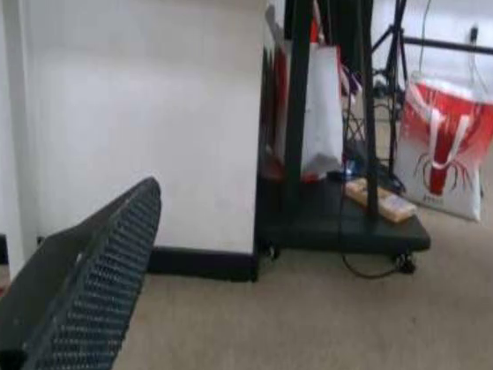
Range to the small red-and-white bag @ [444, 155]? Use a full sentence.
Measured from the camera, the small red-and-white bag @ [444, 155] is 132.8 centimetres away.
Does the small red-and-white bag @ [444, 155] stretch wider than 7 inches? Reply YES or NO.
YES
